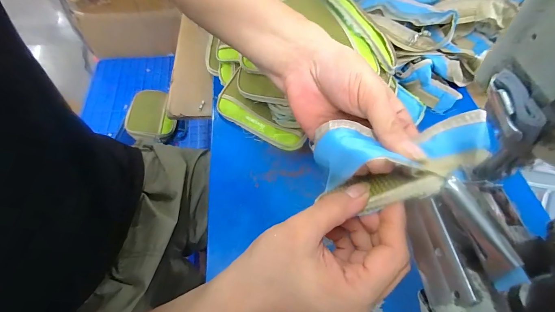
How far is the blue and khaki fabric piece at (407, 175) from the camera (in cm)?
21.3
